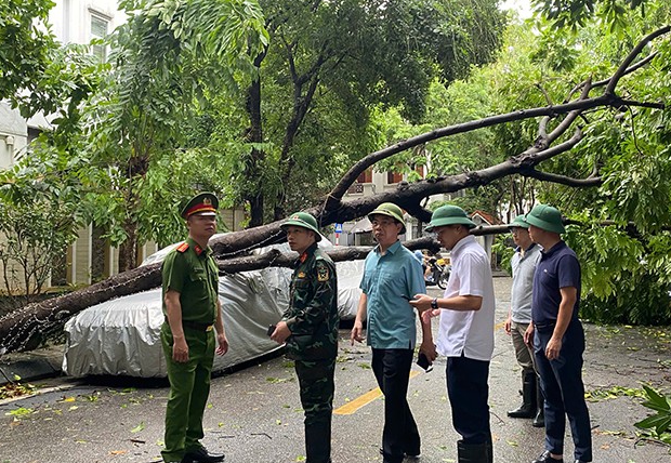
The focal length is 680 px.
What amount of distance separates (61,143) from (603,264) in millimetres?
6785

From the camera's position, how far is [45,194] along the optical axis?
31.1 ft

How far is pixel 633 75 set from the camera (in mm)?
9458

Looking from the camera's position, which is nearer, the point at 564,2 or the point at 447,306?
the point at 447,306

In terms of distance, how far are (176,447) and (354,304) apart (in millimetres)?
8000

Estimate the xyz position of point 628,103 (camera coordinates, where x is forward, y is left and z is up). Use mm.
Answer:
(6783, -2965, 1299)

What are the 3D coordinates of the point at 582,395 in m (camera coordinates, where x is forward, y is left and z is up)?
(4.65, -1.72, -1.14)

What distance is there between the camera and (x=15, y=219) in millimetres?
10318

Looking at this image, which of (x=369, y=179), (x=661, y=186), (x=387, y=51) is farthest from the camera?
(x=369, y=179)

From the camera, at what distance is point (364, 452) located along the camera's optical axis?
524cm

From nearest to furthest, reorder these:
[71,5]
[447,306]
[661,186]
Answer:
1. [447,306]
2. [661,186]
3. [71,5]

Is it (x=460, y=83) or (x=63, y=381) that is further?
(x=460, y=83)

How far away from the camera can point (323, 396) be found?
4590 millimetres

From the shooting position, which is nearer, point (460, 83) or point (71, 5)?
point (71, 5)

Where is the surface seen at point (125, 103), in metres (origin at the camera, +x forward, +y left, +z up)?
(7.86, 2.41, 1.47)

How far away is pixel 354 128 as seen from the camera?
49.7 feet

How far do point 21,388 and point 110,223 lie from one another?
4255 millimetres

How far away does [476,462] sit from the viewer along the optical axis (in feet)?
13.2

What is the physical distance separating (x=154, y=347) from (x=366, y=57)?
7907 mm

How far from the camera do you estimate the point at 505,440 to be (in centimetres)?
561

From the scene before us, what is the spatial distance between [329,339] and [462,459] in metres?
1.18

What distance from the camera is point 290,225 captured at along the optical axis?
478 centimetres

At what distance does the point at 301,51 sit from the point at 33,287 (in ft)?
22.8
